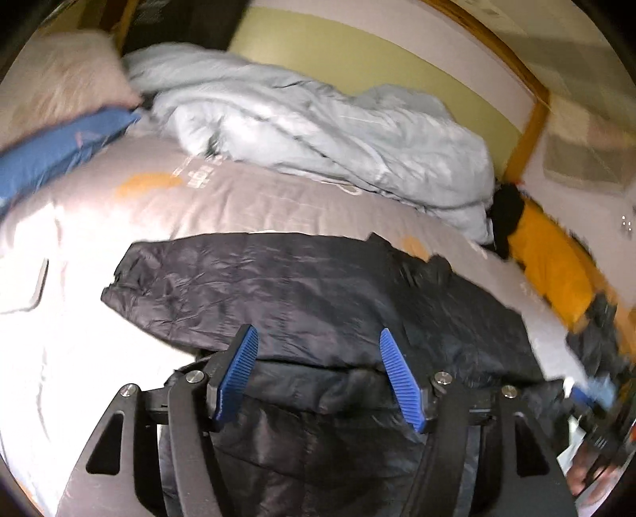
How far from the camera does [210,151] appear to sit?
20.13 inches

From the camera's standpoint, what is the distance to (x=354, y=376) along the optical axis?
15.6 centimetres

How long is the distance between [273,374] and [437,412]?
120 mm

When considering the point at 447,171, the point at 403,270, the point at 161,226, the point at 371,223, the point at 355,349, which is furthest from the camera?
the point at 447,171

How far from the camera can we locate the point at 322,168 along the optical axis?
0.57 metres

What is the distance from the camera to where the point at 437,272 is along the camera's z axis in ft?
1.23

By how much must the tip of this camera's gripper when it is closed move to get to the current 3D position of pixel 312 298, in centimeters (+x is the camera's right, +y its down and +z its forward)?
(-0.3, -0.9, 5.5)

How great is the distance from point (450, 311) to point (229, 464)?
1.132 feet

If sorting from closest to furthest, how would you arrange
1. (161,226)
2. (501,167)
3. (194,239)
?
(194,239) < (161,226) < (501,167)

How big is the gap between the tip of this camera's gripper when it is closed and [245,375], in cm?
5.3

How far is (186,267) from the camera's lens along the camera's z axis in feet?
0.71

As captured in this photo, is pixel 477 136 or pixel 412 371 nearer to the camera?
pixel 412 371

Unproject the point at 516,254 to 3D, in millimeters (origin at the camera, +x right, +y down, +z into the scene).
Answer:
(827, -44, 753)

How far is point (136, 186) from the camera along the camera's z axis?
35.1 centimetres

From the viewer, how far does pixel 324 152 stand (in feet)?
1.80

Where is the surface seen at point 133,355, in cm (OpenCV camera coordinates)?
(-16.4, 8.1, 16.2)

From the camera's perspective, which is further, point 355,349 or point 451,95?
point 451,95

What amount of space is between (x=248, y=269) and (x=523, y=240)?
1.06m

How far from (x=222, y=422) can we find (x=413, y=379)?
0.06 meters

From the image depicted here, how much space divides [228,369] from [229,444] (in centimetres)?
7.8

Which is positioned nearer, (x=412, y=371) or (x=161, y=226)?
(x=412, y=371)

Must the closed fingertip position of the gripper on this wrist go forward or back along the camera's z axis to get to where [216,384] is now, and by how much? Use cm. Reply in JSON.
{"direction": "back", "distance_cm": 6.3}

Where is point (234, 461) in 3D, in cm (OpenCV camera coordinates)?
(-4.7, 11.4, 10.1)

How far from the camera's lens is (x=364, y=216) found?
1.733ft

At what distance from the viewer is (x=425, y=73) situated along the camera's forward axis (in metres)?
0.71

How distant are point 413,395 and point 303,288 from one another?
0.438 ft

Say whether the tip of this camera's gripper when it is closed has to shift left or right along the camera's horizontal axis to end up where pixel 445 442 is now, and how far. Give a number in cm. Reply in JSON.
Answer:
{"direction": "right", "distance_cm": 3.3}
